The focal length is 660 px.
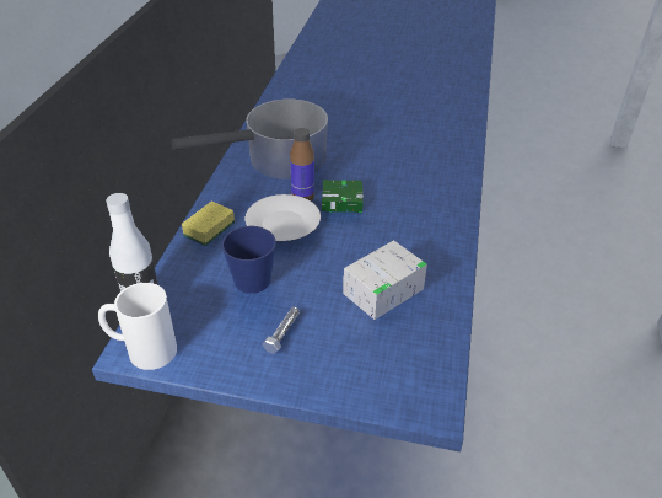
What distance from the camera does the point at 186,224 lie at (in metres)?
1.208

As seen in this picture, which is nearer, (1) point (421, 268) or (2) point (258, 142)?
(1) point (421, 268)

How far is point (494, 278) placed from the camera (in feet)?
8.227

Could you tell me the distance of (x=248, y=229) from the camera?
1118 mm

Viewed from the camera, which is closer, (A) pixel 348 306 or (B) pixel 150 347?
(B) pixel 150 347

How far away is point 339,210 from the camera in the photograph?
1.287 m

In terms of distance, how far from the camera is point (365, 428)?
0.937 meters

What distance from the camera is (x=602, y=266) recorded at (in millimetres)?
2567

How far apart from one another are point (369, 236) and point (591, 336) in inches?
54.30

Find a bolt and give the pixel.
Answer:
(280,332)

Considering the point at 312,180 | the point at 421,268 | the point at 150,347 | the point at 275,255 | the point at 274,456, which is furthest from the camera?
the point at 274,456

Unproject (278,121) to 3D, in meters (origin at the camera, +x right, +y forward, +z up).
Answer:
(-0.117, 1.464, 0.283)

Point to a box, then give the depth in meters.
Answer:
(342, 196), 1.285 meters

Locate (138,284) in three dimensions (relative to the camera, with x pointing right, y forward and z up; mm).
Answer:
(-285, 969, -53)

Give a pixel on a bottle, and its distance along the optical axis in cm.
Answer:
(302, 165), 125.4 cm

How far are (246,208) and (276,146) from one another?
14.0cm

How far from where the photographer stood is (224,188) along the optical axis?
1.346 metres

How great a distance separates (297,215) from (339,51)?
0.759 meters

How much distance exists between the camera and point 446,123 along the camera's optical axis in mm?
1550

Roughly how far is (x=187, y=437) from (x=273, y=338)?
3.621 feet
